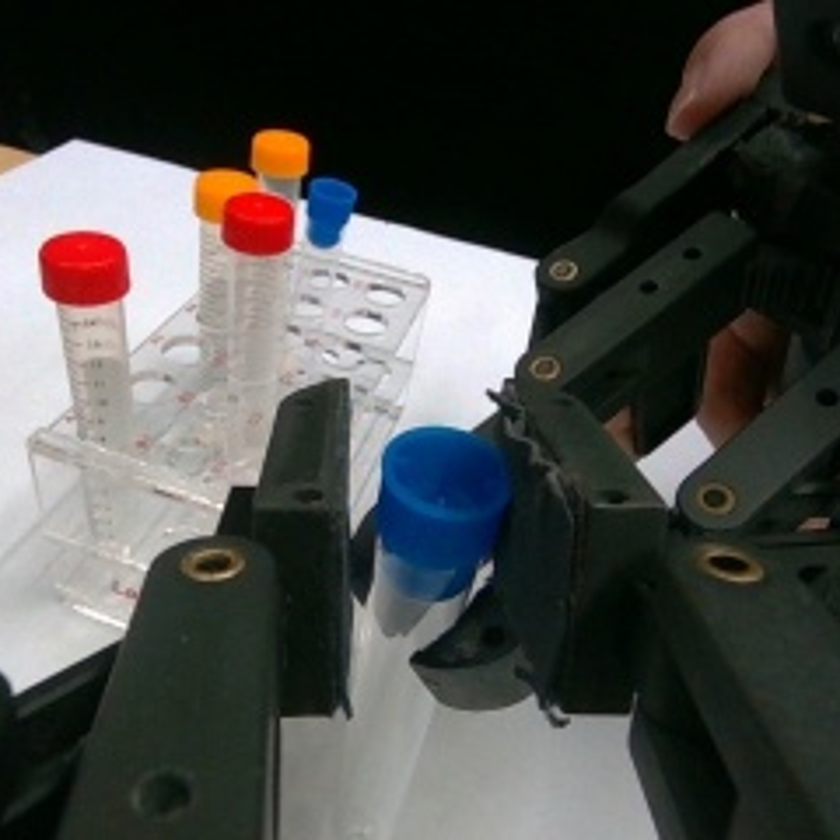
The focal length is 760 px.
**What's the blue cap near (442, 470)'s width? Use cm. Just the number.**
1.5

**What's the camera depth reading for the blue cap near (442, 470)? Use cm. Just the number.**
9.5

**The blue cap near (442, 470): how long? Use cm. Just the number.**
2.2

